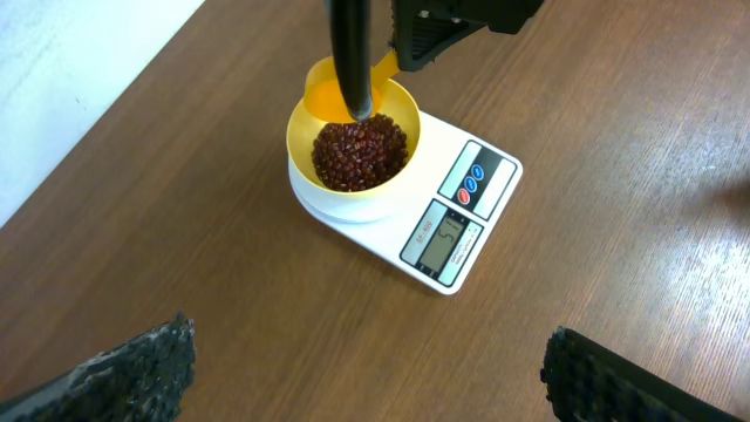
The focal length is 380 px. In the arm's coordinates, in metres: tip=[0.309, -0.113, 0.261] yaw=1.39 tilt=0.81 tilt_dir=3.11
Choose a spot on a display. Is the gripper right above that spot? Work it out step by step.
Display: pixel (443, 240)
Going straight down, the gripper lands at: (419, 348)
Gap right in the image ~ 0.025 m
Gap up in the image ~ 0.096 m
Image right, in the arm's axes = (cos(yaw), sin(yaw)) = (cos(1.39), sin(1.39)) = (0.180, 0.984)
Image up, in the arm's axes = (-sin(yaw), cos(yaw)) = (-0.984, 0.180)
Move = gap right * image right + gap up * image up = 0.025 * (0.180, 0.984) + 0.096 * (-0.984, 0.180) = (-0.090, 0.042) m
Target = tip + move = (0.309, -0.113) + (-0.090, 0.042) = (0.219, -0.071) m
Distance to move = sqrt((-0.090)**2 + 0.042**2) = 0.099 m
Lined up (within 0.02 m)? 0.099 >= 0.02, so no
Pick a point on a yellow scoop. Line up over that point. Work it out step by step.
Yellow scoop: pixel (324, 100)
Going straight down, the gripper lands at: (419, 348)
Gap right in the image ~ -0.067 m
Gap up in the image ~ 0.187 m
Image right, in the arm's axes = (cos(yaw), sin(yaw)) = (cos(1.39), sin(1.39)) = (0.180, 0.984)
Image up, in the arm's axes = (-sin(yaw), cos(yaw)) = (-0.984, 0.180)
Move = gap right * image right + gap up * image up = -0.067 * (0.180, 0.984) + 0.187 * (-0.984, 0.180) = (-0.196, -0.032) m
Target = tip + move = (0.309, -0.113) + (-0.196, -0.032) = (0.113, -0.145) m
Distance to move = sqrt((-0.196)**2 + (-0.032)**2) = 0.199 m
Already lined up (within 0.02 m)? 0.199 >= 0.02, so no
